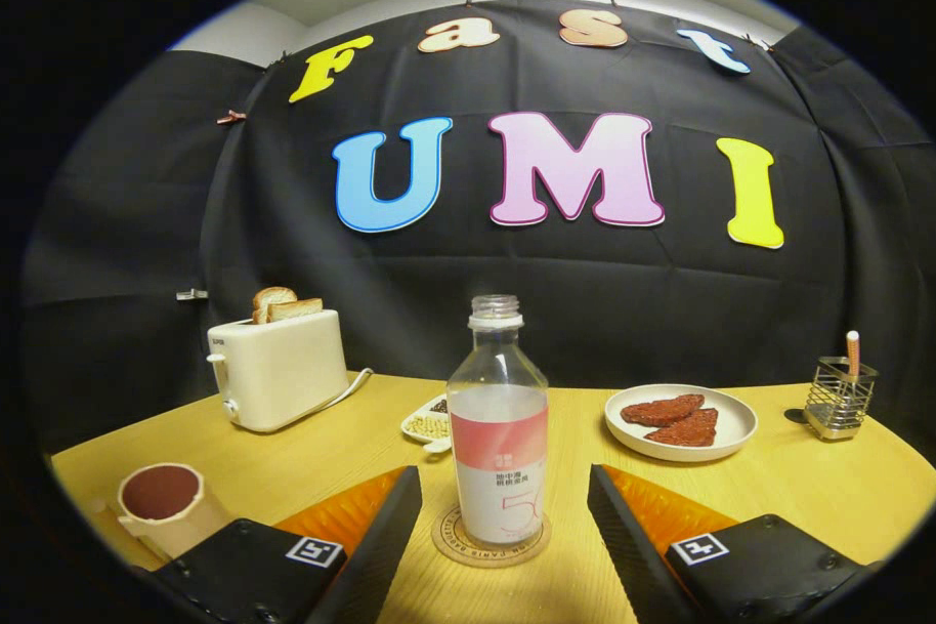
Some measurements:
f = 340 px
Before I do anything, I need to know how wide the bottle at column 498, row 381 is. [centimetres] 5.0 cm
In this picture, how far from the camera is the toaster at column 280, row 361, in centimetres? 39.3 cm
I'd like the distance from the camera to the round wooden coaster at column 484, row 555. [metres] 0.171 m
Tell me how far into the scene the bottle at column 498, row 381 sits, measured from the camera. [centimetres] 16.1 cm
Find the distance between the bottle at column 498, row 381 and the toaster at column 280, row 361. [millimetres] 394 mm
